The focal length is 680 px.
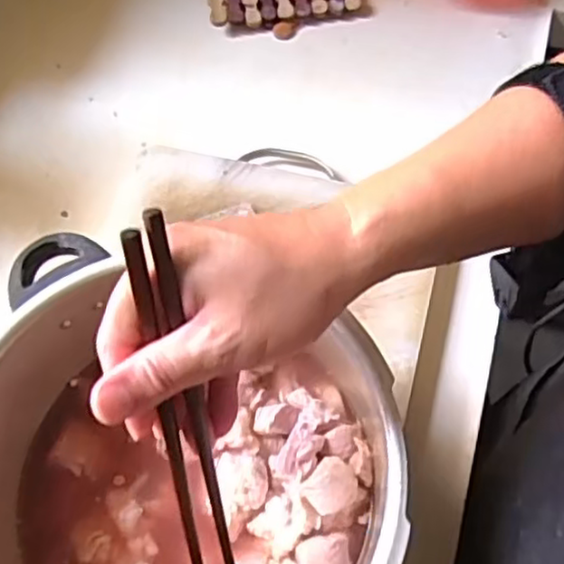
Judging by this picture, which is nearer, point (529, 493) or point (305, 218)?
point (305, 218)

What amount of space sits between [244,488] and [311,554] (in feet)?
0.178

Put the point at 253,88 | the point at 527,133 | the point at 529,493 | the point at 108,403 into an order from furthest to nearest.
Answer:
the point at 253,88 → the point at 529,493 → the point at 527,133 → the point at 108,403

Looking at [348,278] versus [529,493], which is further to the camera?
[529,493]

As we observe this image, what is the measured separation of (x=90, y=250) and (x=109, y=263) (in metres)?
0.026

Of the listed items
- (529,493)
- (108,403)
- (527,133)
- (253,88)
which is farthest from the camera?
(253,88)

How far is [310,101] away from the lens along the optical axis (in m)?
0.684

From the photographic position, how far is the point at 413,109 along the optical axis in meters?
0.688

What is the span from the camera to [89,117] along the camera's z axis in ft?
2.169

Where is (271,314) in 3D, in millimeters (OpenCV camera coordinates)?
(-4, 13, 277)

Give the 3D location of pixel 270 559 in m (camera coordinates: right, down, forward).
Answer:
(-0.007, 0.165, 0.404)

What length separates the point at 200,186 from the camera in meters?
0.593

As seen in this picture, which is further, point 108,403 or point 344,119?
point 344,119

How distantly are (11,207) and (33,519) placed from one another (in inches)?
12.43

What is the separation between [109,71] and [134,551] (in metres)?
0.469

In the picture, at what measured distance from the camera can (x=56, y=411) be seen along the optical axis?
44.6cm

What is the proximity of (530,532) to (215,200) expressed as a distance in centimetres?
37.6

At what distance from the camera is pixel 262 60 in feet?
2.240

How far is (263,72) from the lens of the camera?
0.681 m

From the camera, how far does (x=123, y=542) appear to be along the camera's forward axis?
41.1 centimetres

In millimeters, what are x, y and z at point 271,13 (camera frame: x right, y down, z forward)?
(-10, -270, 687)

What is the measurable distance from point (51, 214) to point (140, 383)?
390mm

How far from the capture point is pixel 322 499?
15.86 inches
